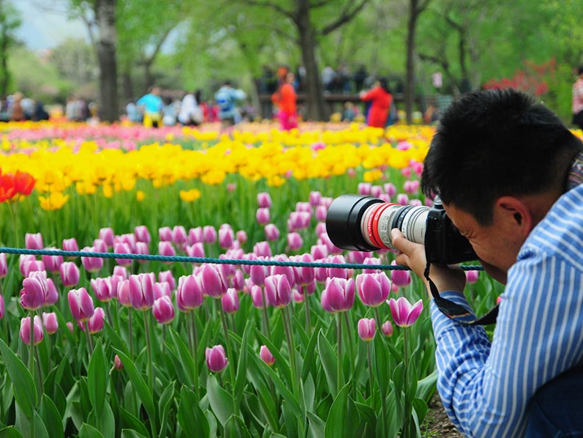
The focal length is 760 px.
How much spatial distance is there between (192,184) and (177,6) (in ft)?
71.3

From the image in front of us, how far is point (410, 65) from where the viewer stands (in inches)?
834

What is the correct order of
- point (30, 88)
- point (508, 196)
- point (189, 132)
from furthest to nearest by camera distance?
point (30, 88) → point (189, 132) → point (508, 196)

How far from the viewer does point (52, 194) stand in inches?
147

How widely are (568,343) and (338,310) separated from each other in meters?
0.77

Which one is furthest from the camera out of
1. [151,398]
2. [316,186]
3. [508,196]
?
[316,186]

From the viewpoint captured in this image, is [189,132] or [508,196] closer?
[508,196]

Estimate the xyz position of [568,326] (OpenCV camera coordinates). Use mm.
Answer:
(431, 167, 1184)

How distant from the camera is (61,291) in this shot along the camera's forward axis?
293 cm

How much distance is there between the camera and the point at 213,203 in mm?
4635

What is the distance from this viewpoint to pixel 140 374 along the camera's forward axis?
6.33 ft

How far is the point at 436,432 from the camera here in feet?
7.09

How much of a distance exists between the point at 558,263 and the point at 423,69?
39198 millimetres

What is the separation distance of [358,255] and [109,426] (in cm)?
119

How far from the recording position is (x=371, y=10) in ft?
124

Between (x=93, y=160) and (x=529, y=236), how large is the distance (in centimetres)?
357

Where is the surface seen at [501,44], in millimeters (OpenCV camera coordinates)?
(9981, -8294, 36218)

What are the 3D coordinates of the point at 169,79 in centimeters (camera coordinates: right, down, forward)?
(-1172, -1338, 7353)

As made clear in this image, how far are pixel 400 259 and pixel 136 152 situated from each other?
405cm

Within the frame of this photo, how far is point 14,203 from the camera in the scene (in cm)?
361

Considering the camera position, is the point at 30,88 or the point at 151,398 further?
the point at 30,88

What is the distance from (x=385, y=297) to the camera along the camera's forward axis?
190cm

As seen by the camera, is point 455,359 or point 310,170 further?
point 310,170
